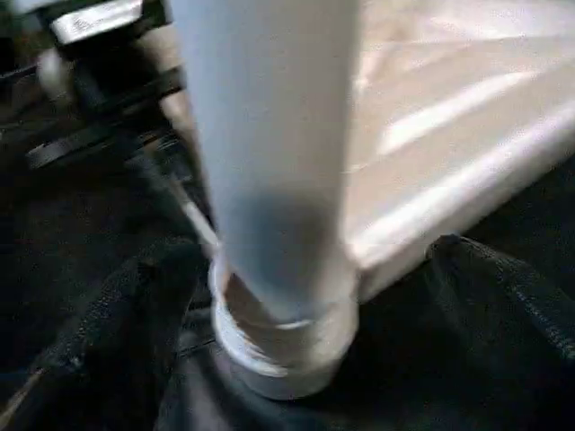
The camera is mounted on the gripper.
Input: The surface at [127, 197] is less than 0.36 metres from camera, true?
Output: yes
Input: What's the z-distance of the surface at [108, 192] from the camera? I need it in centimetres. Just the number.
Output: 24
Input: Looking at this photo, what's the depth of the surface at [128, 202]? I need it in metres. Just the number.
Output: 0.23
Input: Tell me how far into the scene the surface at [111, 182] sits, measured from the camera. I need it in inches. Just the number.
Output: 10
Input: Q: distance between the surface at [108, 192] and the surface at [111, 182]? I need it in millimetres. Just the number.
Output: 10
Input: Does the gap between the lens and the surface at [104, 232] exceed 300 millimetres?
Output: no
